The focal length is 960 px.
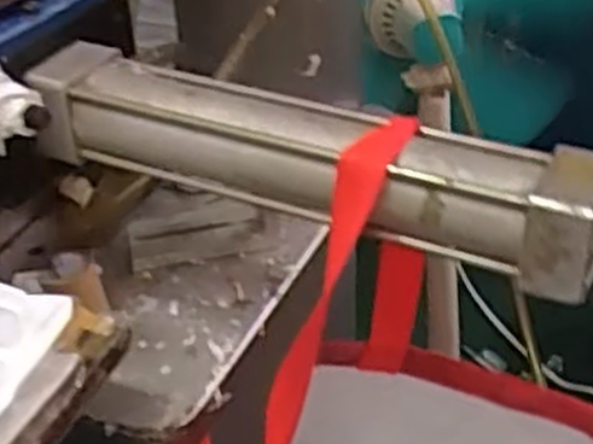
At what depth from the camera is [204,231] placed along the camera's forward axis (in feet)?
2.151

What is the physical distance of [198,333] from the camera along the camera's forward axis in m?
0.586

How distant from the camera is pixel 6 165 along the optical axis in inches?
20.57

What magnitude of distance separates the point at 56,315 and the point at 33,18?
0.158 m

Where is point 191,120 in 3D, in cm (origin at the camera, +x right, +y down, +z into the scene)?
(-5.1, -4.9, 46.5)

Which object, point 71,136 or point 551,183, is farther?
point 71,136

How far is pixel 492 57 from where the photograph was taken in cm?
147.3

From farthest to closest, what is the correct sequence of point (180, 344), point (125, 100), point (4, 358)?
point (180, 344) → point (125, 100) → point (4, 358)

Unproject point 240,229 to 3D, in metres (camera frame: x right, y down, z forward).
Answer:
(-0.038, 0.005, 0.654)

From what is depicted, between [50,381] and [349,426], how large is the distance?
0.777 feet

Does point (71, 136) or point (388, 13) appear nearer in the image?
point (71, 136)

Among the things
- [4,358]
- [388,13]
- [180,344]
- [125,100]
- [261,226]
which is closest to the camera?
[4,358]

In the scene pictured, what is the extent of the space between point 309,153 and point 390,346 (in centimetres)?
17.3

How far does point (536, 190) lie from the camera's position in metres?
0.397

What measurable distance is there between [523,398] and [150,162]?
27.1 cm

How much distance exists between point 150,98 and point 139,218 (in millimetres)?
204

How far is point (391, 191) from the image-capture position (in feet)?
1.403

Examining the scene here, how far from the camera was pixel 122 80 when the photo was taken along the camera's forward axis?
1.631ft

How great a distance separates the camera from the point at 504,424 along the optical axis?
0.599m

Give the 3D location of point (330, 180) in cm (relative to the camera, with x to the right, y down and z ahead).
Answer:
(1.5, -1.9, 44.0)

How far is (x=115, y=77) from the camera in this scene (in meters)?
0.495

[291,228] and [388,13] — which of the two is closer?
[291,228]

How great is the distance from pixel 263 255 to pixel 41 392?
0.232 meters
